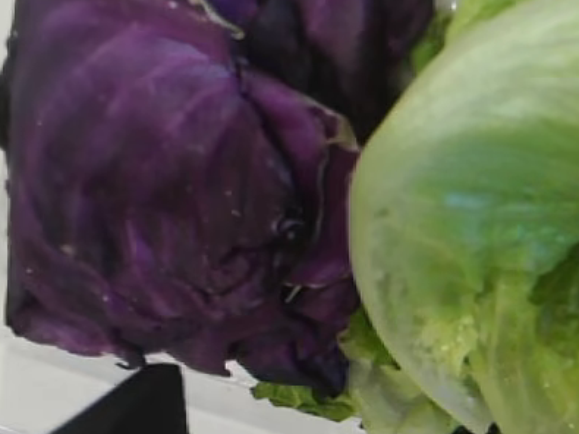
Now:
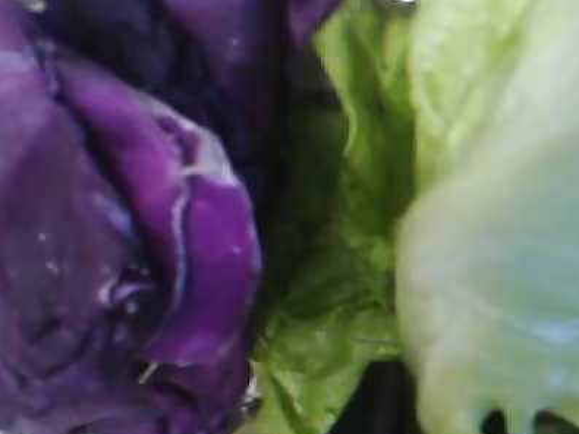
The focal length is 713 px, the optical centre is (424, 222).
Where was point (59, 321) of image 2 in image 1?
[238, 250]
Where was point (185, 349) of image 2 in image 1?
[320, 274]
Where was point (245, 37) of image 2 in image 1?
[360, 55]
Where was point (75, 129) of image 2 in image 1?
[256, 116]
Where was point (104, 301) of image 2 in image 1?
[274, 230]
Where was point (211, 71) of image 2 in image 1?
[338, 79]
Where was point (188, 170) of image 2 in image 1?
[330, 141]
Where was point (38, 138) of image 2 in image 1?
[231, 123]
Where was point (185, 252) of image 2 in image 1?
[324, 200]
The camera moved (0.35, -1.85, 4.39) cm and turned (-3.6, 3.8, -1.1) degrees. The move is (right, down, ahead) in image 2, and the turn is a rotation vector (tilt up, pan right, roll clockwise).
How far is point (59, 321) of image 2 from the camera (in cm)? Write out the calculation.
Same point in image 1: (238, 250)
Lens distortion: small
Corrected for the turn = (238, 250) rotated by (3.6, -3.8, 1.1) degrees = (187, 201)
Shift in x = 187 - 59 = 128 px
Pixels from centre = 187 - 424 = -237 px
Depth = (focal length * move right - pixels from centre * move ahead) / shift = (713 * 0.35 - (-237) * 4.39) / 128 = (249.55 - (-1040.43)) / 128 = 1289.98 / 128 = 10.1 cm
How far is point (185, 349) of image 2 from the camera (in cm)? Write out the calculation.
Same point in image 1: (320, 274)
Lens distortion: small
Corrected for the turn = (320, 274) rotated by (3.6, -3.8, 1.1) degrees = (271, 227)
Shift in y = 227 - 349 = -122 px
Pixels from centre = 227 - 222 = 5 px
Depth = (focal length * move down - pixels from centre * move ahead) / shift = (713 * (-1.85) - 5 * 4.39) / (-122) = (-1319.05 - 21.95) / (-122) = -1341 / (-122) = 11.0 cm
